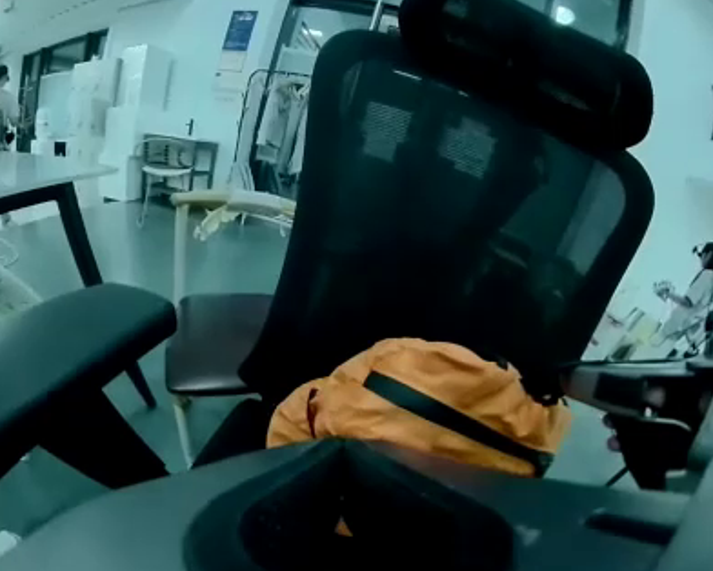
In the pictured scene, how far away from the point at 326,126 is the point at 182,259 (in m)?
0.486

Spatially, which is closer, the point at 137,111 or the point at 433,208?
the point at 433,208

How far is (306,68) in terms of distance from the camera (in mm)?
2435

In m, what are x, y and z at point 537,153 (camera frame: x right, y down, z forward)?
(0.234, -0.171, 0.307)

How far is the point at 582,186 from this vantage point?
308 millimetres

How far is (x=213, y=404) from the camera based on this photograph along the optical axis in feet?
2.681

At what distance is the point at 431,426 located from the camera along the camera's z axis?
0.626ft

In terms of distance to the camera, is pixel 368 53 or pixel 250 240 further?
pixel 250 240

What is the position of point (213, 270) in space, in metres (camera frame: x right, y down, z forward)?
(-0.950, -0.112, 1.699)

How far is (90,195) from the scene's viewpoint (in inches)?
90.93

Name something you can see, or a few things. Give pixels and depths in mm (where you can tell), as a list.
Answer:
- dark chair (213, 339): 532 mm
- mesh backrest (466, 204)
- bag (430, 404)

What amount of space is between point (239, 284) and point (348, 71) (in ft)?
5.076

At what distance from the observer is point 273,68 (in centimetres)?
239.8

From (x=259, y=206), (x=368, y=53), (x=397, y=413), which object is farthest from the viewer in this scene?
(x=259, y=206)

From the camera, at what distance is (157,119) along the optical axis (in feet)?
7.603

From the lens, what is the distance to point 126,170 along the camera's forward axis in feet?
7.177

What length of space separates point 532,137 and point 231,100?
2.986 metres

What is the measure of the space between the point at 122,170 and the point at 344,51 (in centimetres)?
317.8
